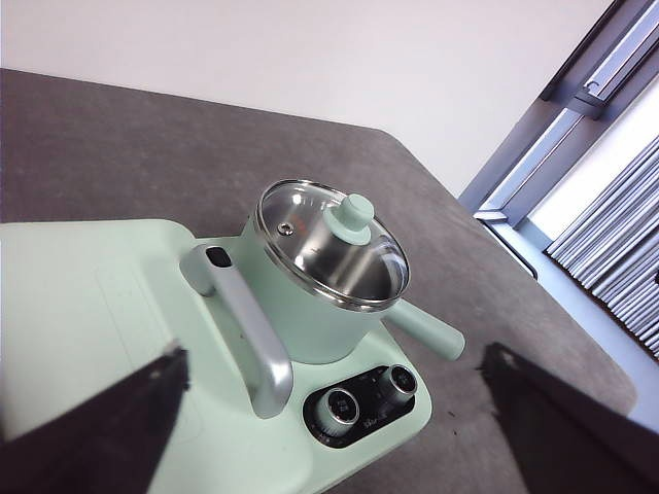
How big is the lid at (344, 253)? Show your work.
Physical size ≈ 15.2 cm
Edges: (272, 185), (395, 300)
Size in the image = √((395 − 272)² + (300 − 185)²) = 168 px
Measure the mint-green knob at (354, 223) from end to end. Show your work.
Physical size ≈ 4.2 cm
Edges: (341, 201), (366, 243)
Size in the image = √((366 − 341)² + (243 − 201)²) = 49 px
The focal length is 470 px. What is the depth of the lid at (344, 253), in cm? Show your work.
Distance from the camera = focal length × physical size ÷ size in the image = 470 × 15.2 ÷ 168 = 42.5 cm
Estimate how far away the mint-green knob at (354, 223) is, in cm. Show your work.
Distance from the camera = focal length × physical size ÷ size in the image = 470 × 4.2 ÷ 49 = 40.3 cm
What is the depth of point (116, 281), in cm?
34.1
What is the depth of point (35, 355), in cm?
27.7
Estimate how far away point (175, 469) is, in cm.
27.0
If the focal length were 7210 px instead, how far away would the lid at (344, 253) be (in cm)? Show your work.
Distance from the camera = focal length × physical size ÷ size in the image = 7210 × 15.2 ÷ 168 = 652.3 cm
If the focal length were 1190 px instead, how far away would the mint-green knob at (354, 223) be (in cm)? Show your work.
Distance from the camera = focal length × physical size ÷ size in the image = 1190 × 4.2 ÷ 49 = 102.0 cm
